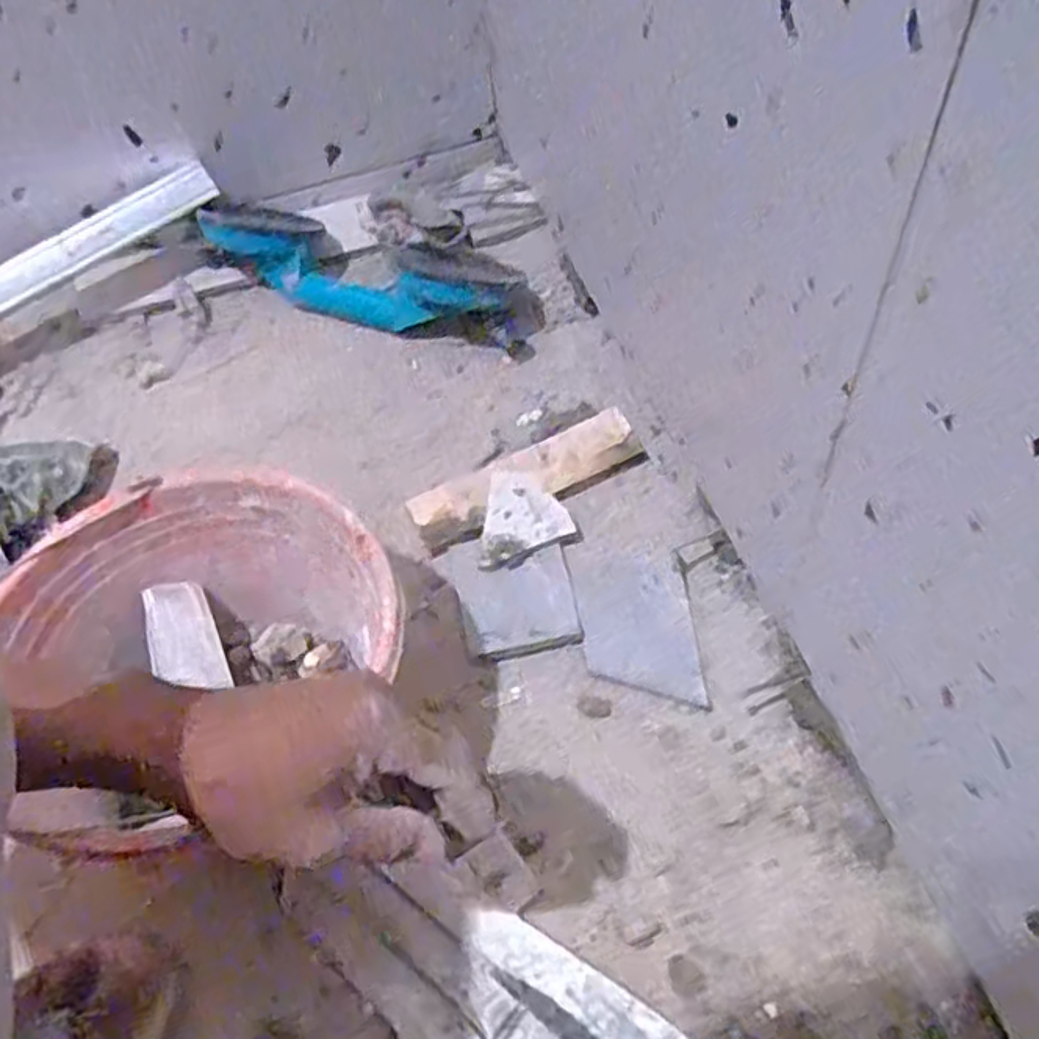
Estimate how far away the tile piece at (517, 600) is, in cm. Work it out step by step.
Edge pixels: (439, 574), (560, 545)
True size ~ 9.1 cm
Size in pixels = sqrt((560 - 439)**2 + (574 - 545)**2) = 124 px
Focal length ~ 940 px
Depth = focal length * true size / size in pixels = 940 * 9.1 / 124 = 69.0 cm
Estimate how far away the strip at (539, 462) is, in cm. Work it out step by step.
Edge pixels: (418, 528), (633, 429)
True size ~ 18.8 cm
Size in pixels = sqrt((633 - 418)**2 + (528 - 429)**2) = 237 px
Depth = focal length * true size / size in pixels = 940 * 18.8 / 237 = 74.6 cm
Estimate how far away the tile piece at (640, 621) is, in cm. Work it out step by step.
Edge pixels: (574, 560), (708, 709)
True size ~ 14.5 cm
Size in pixels = sqrt((708 - 574)**2 + (709 - 560)**2) = 200 px
Depth = focal length * true size / size in pixels = 940 * 14.5 / 200 = 68.2 cm
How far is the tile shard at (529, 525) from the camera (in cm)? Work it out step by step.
Edge pixels: (481, 533), (578, 533)
True size ~ 7.5 cm
Size in pixels = 578 - 481 = 97 px
Depth = focal length * true size / size in pixels = 940 * 7.5 / 97 = 72.7 cm
